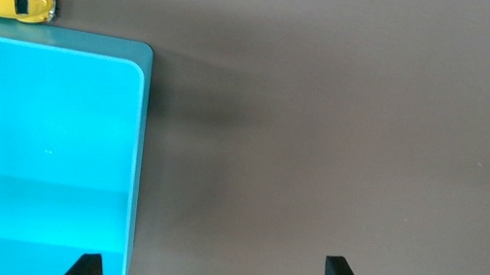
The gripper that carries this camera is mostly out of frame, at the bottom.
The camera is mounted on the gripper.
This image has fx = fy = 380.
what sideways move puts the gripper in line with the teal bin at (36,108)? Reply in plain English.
Maybe 22.2 cm to the left.
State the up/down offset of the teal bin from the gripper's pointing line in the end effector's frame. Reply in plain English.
Roughly 5.4 cm up.
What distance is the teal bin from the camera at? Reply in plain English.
42.9 cm or so.
